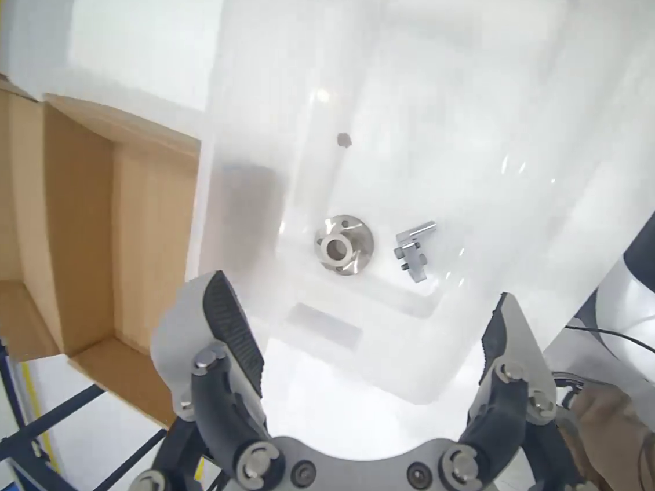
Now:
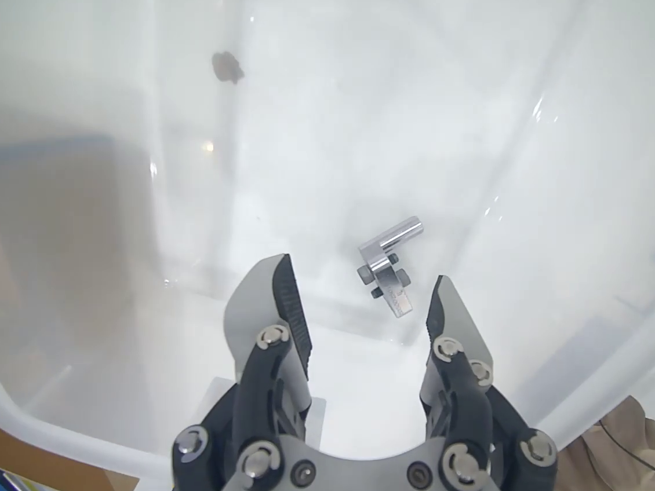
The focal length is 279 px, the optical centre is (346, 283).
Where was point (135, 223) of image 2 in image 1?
[271, 217]
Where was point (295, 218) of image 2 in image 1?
[363, 220]
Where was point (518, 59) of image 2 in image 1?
[492, 136]
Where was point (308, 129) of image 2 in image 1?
[377, 170]
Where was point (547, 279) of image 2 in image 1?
[530, 274]
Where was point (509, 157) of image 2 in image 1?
[492, 189]
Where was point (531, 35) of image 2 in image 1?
[499, 124]
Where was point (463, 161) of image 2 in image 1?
[464, 191]
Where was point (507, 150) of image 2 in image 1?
[490, 185]
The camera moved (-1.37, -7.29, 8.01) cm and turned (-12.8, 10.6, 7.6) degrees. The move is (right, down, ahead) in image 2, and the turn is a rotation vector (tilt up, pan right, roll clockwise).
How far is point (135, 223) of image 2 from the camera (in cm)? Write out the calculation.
Same point in image 1: (271, 217)
Lens distortion: too large to triangulate
Depth ≈ 14.7 cm
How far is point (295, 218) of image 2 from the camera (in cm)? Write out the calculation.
Same point in image 1: (363, 220)
Lens distortion: small
Without the rotation = (363, 220) rotated by (12.8, -10.6, -7.6) degrees = (297, 151)
Shift in y = 151 − 218 = -67 px
Pixels from centre = 151 − 283 = -132 px
Depth = (focal length × move down − pixels from centre × move ahead) / shift = (279 × (-7.29) − (-132) × 8.01) / (-67) = (-2033.91 − (-1057.32)) / (-67) = -976.59 / (-67) = 14.6 cm
